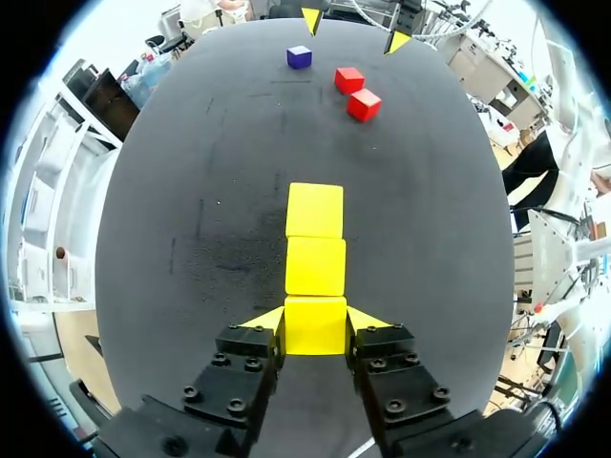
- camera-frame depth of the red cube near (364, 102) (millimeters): 202
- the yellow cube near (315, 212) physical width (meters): 0.028
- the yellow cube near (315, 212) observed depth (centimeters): 10.3
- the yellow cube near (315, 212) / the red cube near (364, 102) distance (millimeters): 188
